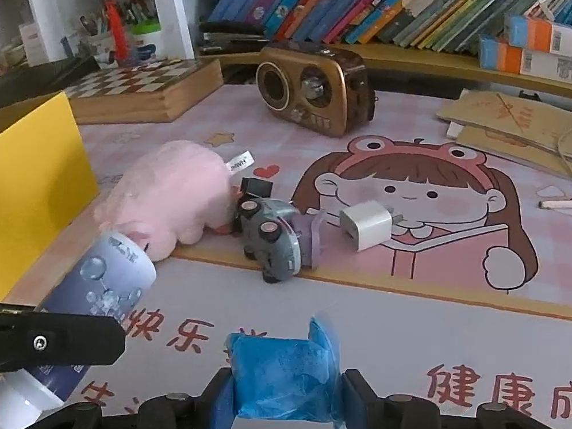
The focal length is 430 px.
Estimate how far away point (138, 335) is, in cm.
27.0
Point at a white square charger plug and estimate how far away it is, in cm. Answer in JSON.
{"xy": [366, 226], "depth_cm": 28.9}
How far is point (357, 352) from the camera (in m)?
0.244
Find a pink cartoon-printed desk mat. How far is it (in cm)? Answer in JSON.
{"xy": [504, 332], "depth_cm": 23.9}
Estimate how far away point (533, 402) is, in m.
0.203
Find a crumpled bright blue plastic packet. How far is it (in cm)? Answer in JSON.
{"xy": [286, 375], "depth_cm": 13.8}
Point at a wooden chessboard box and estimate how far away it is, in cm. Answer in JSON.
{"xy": [142, 88], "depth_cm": 51.6}
